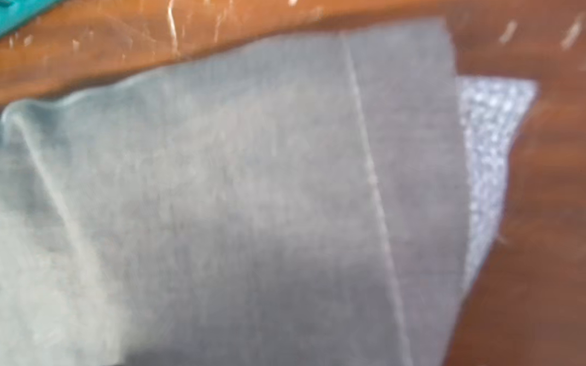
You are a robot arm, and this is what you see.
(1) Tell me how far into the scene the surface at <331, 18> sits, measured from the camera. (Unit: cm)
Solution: 10.8 cm
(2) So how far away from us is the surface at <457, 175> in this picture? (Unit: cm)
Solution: 9.4 cm
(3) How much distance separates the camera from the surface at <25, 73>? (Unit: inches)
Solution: 5.1 in
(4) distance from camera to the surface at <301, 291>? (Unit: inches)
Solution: 3.5 in
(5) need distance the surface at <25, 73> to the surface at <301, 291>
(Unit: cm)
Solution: 13.3 cm
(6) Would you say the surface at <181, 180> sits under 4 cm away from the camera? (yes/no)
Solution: no
